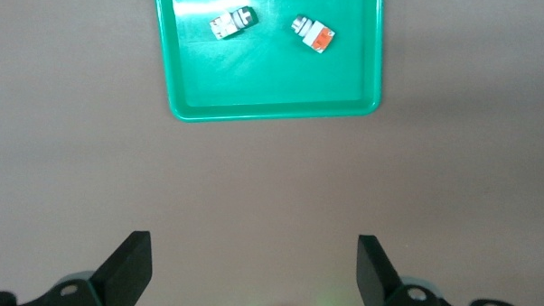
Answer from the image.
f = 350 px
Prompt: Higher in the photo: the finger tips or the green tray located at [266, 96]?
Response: the green tray located at [266, 96]

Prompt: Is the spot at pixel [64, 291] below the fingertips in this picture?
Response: yes

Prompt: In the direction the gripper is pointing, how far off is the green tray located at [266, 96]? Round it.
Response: 42 centimeters

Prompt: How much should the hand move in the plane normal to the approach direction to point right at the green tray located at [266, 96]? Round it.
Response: left 1 centimeter and up 7 centimeters

